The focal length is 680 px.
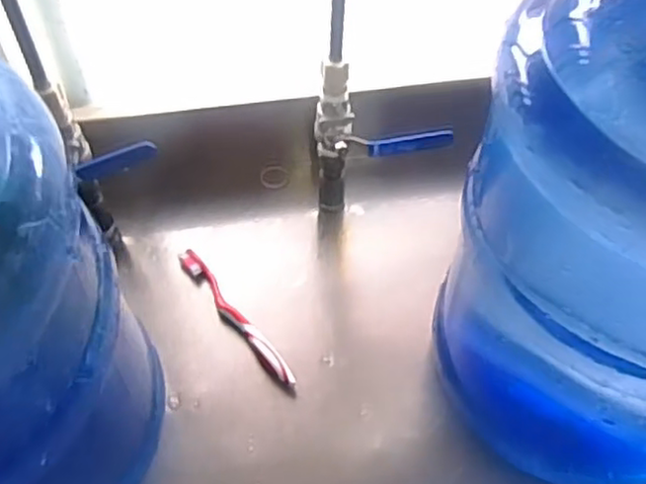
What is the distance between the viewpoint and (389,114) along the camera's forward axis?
2.457 ft

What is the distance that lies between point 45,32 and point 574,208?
0.613 meters

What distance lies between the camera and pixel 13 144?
32.2 centimetres

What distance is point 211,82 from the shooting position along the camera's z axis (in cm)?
89.8

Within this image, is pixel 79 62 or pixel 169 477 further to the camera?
pixel 79 62

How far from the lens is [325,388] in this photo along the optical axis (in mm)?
632

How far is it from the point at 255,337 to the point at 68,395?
0.917 ft

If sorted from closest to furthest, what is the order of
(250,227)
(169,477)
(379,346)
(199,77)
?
(169,477), (379,346), (250,227), (199,77)

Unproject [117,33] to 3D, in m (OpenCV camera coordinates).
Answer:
(-0.241, -0.245, 0.792)

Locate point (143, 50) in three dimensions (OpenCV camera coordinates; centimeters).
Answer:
(-21.9, -23.3, 82.6)

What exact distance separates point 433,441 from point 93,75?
0.558m

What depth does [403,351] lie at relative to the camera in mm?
660

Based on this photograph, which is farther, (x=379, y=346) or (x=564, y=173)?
(x=379, y=346)

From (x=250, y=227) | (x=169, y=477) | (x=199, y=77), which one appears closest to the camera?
(x=169, y=477)

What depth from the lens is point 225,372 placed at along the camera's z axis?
0.640 m

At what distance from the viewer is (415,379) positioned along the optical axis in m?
0.636

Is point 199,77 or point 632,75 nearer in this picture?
point 632,75

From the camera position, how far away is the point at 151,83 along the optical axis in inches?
33.64

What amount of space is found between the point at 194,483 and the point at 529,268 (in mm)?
346

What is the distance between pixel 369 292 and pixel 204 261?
0.572ft

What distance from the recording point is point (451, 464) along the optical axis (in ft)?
1.925

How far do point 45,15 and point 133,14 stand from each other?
0.358ft

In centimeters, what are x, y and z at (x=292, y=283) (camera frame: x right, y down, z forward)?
(-3.1, 4.3, 69.8)
